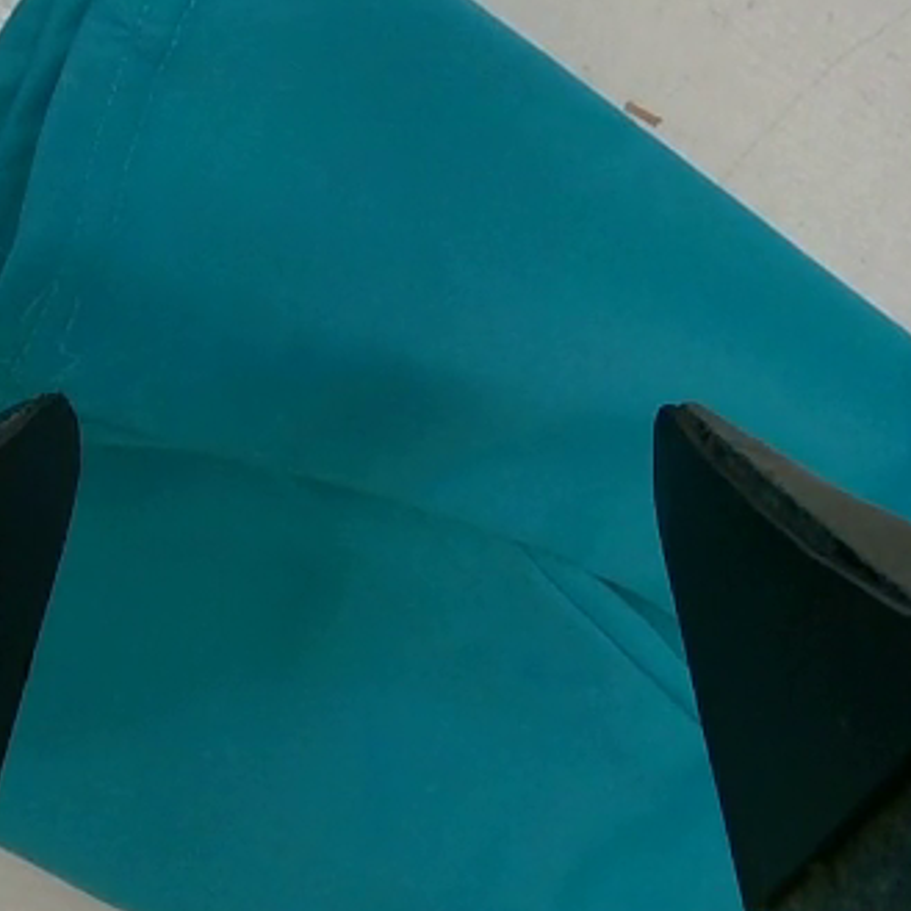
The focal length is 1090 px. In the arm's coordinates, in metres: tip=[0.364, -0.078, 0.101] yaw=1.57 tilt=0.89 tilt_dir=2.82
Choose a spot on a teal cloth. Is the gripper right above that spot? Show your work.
Teal cloth: at (364, 294)
Going straight down, the gripper lands at: (246, 357)
Gap right in the picture: about 0.025 m
Gap up in the picture: about 0.012 m
Picture right, in the arm's axes = (cos(yaw), sin(yaw)) = (cos(1.57), sin(1.57)) = (0.001, 1.000)
Picture up, in the arm's axes = (-sin(yaw), cos(yaw)) = (-1.000, 0.001)
Move = gap right * picture right + gap up * picture up = 0.025 * (0.001, 1.000) + 0.012 * (-1.000, 0.001) = (-0.012, 0.025) m
Target = tip + move = (0.364, -0.078) + (-0.012, 0.025) = (0.352, -0.053) m
Distance to move = sqrt((-0.012)^2 + 0.025^2) = 0.028 m
Lined up (within 0.02 m)? 0.028 >= 0.02, so no
